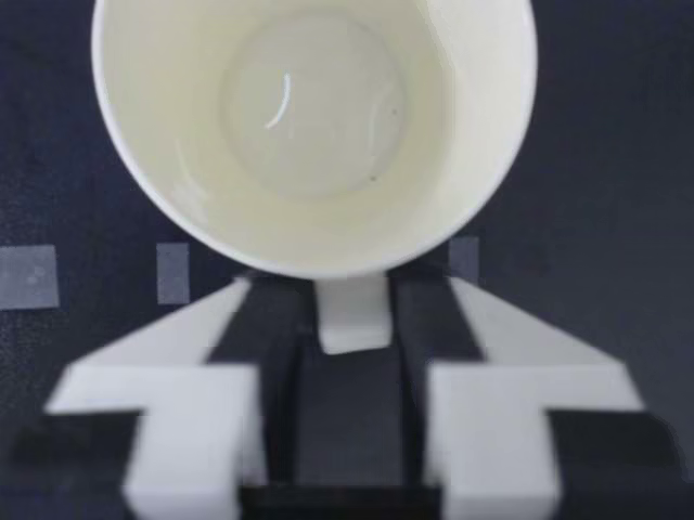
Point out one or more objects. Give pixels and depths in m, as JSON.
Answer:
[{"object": "cup", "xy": [316, 120], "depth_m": 0.208}]

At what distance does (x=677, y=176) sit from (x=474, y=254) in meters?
0.069

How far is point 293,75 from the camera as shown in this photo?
206mm

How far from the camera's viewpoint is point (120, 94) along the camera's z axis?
129 mm

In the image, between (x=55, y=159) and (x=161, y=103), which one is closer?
(x=161, y=103)

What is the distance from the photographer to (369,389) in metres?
0.221

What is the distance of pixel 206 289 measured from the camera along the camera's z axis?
21.2cm

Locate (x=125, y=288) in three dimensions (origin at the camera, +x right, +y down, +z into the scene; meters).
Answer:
(-0.066, 0.006, 0.210)

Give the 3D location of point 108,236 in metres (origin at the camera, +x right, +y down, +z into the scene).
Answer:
(-0.071, -0.010, 0.208)

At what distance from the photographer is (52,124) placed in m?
0.202

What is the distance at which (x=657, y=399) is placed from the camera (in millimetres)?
228

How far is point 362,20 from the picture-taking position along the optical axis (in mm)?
203

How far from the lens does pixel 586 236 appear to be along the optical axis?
0.219m

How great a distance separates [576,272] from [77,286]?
155 millimetres

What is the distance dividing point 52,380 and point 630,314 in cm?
18.4

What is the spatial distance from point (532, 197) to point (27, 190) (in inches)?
6.03

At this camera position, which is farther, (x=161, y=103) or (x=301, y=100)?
(x=301, y=100)
